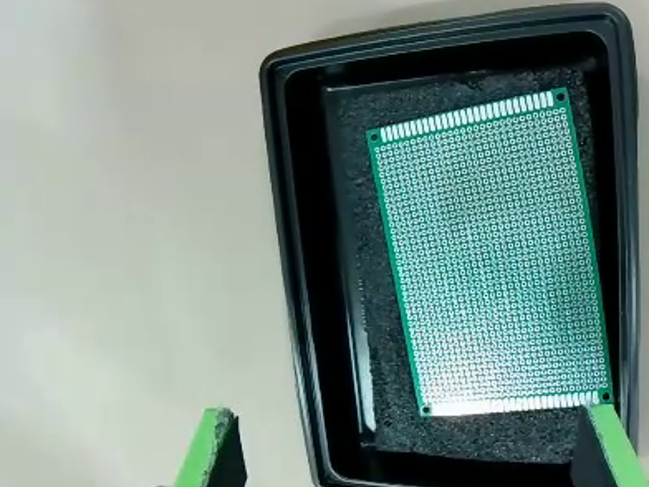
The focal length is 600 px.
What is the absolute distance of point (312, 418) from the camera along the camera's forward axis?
0.803ft

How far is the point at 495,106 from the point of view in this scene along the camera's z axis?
0.206 m

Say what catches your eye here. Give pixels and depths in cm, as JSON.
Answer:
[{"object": "black shallow tray", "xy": [292, 242], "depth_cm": 23.6}, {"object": "PCB", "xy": [495, 255], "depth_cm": 21.6}]

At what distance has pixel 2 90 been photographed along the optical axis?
0.350 meters

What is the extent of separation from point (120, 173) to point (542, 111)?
0.219 m

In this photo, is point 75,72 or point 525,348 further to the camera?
point 75,72

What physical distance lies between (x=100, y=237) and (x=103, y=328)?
5.5 centimetres

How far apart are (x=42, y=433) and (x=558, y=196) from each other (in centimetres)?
38.2

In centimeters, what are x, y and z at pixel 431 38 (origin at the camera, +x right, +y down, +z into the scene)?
(3.7, -7.3, 20.0)

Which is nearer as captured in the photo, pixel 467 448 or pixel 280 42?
pixel 467 448

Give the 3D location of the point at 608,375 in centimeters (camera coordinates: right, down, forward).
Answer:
(10.6, 5.0, 20.3)

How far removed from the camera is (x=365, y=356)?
25.2 centimetres

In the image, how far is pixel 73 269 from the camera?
340mm

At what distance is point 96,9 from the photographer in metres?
0.303

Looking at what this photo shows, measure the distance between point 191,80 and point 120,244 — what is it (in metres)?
0.100

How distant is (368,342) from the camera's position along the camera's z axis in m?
0.250

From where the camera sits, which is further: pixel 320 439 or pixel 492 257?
pixel 320 439

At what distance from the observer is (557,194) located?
0.202 meters
